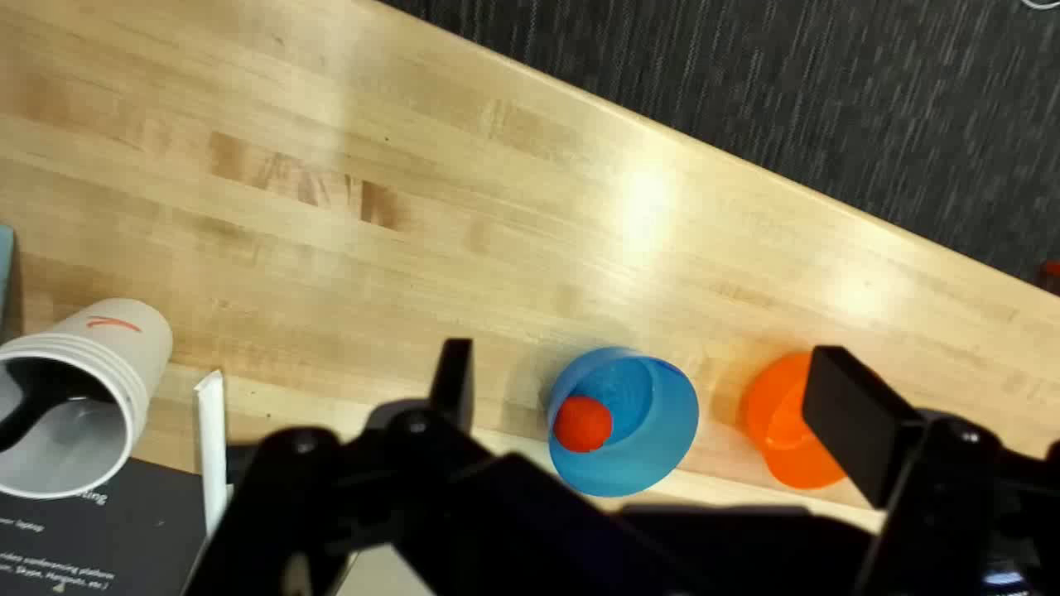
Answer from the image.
Tell me how wide the red ball at (583, 423) is. Report lengths in meters. -> 0.042 m
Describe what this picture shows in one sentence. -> A black gripper reaches over a light wooden table holding a blue cup with a red ball in it, an orange cup, and a stack of white cups lying on its side.
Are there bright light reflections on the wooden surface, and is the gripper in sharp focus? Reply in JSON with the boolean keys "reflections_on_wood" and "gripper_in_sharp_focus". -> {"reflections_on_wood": true, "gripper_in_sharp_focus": false}
